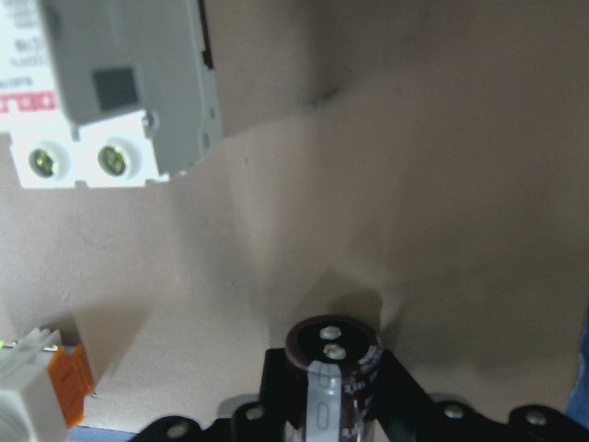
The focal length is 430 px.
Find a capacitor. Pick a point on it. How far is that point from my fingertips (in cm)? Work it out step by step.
Where the fingertips would meet: at (329, 375), depth ≈ 16.0 cm
Capacitor: at (334, 352), depth ≈ 12.8 cm
Ahead = object depth − fingertip depth = 12.8 − 16.0 = -3.2 cm
Right of the fingertips ≈ -0.1 cm
Down from the fingertips ≈ -1.9 cm
Distance = √(ahead² + right² + down²) = √((-3.2)² + (-0.1)² + (-1.9)²) = 3.7 cm
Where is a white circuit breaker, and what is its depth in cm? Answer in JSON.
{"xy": [109, 101], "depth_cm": 7.6}
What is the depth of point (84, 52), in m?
0.070
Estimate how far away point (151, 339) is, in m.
0.168
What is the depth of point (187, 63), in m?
0.107
